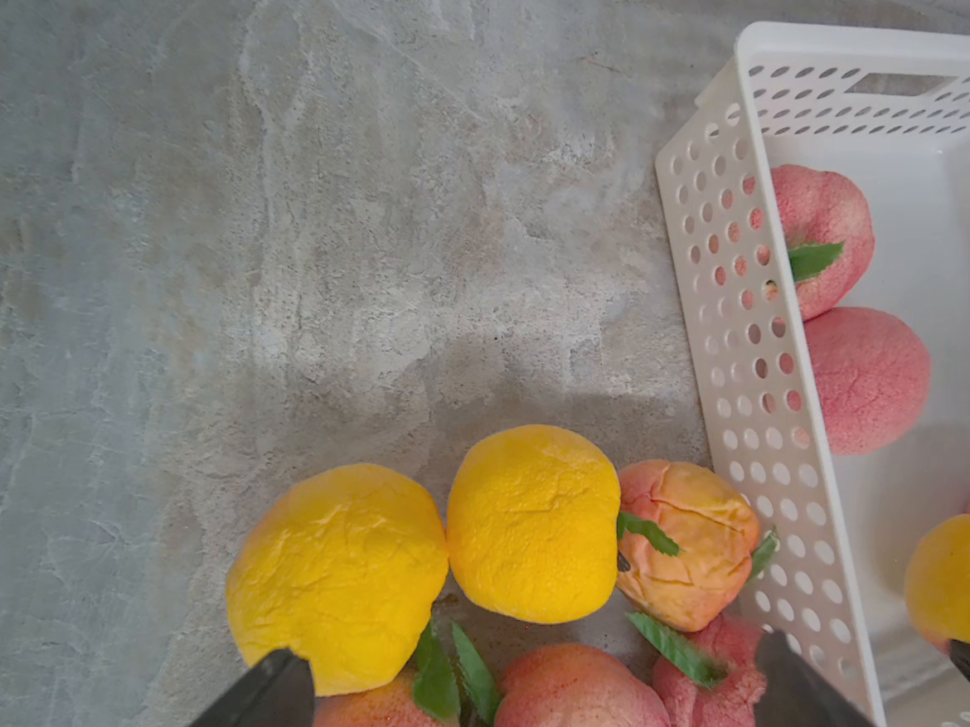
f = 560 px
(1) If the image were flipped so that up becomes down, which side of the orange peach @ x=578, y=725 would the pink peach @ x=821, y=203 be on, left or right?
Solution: Right.
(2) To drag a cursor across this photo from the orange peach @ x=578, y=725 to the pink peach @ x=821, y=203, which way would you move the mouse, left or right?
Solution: Right.
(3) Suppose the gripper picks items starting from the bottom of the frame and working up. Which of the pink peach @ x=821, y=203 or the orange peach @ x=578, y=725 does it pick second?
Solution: The pink peach.
